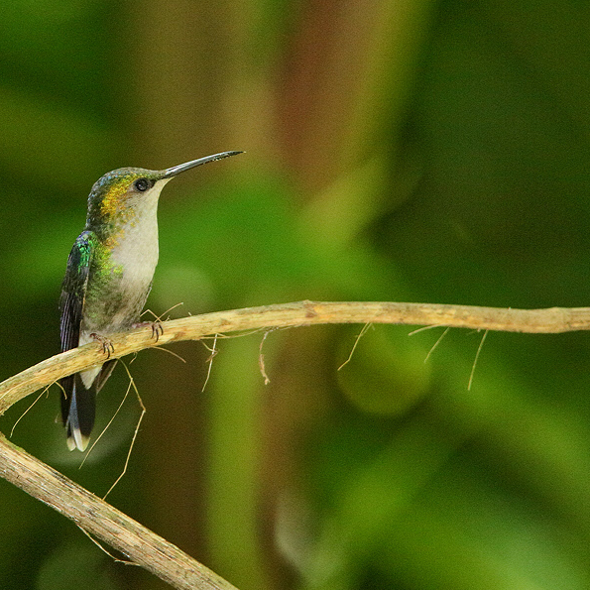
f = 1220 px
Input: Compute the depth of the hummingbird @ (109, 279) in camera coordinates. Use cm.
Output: 29.5
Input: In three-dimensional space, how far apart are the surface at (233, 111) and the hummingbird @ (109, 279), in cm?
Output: 9.6
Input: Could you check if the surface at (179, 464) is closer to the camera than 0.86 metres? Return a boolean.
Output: true
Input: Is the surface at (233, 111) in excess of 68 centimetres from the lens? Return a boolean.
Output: false
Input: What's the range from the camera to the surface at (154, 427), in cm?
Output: 38.8
